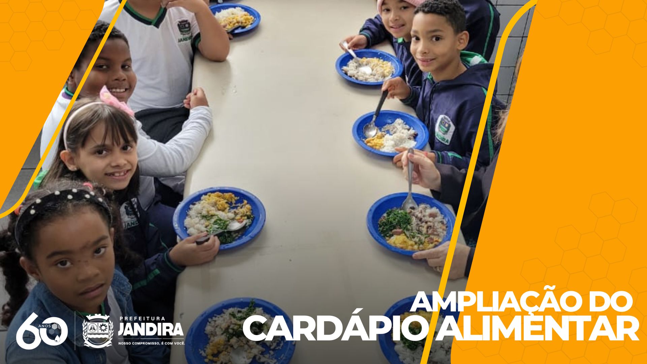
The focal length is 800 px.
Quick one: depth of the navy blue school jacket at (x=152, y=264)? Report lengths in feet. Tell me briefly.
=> Maybe 6.1 ft.
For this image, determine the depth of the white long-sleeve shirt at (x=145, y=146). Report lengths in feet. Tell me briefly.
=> 6.6 ft.
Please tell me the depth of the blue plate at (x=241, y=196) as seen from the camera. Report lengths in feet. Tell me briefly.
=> Depth: 6.6 ft.
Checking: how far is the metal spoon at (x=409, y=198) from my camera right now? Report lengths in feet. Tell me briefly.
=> Approximately 6.6 ft.
